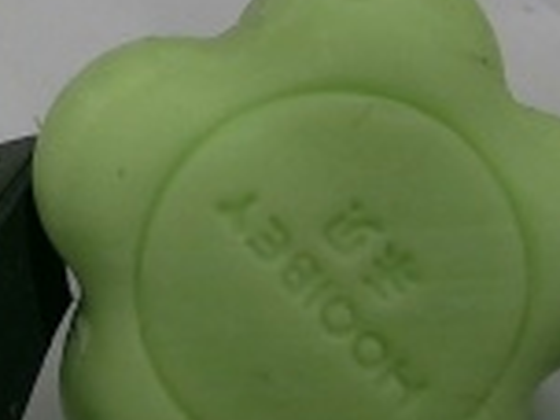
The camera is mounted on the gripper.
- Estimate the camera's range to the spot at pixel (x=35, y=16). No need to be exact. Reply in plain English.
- The estimated depth of the spot at pixel (x=35, y=16) from the camera is 15 centimetres.
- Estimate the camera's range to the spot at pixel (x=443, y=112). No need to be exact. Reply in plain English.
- The estimated depth of the spot at pixel (x=443, y=112) from the camera is 7 centimetres.
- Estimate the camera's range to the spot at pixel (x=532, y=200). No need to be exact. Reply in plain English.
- The estimated depth of the spot at pixel (x=532, y=200) from the camera is 7 centimetres.
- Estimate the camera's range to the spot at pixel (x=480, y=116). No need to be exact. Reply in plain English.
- The estimated depth of the spot at pixel (x=480, y=116) from the camera is 7 centimetres.
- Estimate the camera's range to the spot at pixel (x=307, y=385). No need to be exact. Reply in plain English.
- The estimated depth of the spot at pixel (x=307, y=385) from the camera is 7 centimetres.
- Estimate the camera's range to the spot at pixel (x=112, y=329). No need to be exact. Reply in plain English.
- The estimated depth of the spot at pixel (x=112, y=329) from the camera is 7 centimetres.
